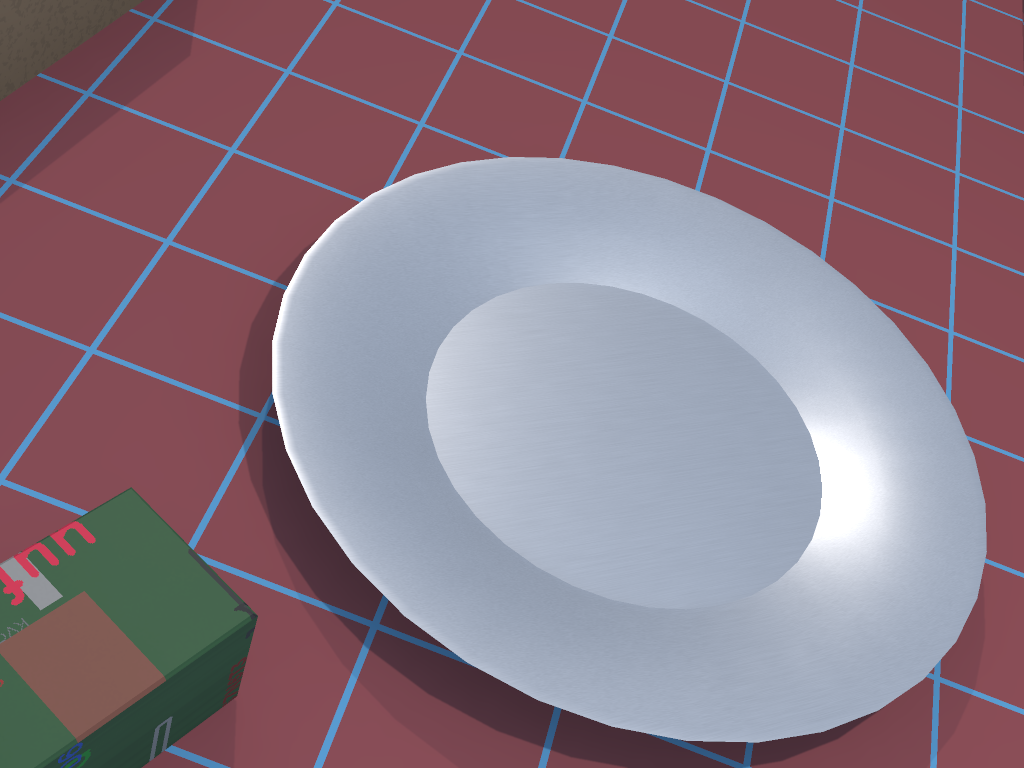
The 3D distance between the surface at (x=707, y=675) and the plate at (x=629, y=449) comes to 8.2 cm.
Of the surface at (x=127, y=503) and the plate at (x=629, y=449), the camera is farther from the plate at (x=629, y=449).
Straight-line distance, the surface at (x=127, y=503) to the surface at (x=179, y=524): 4.6 cm.
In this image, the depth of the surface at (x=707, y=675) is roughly 36.5 cm.
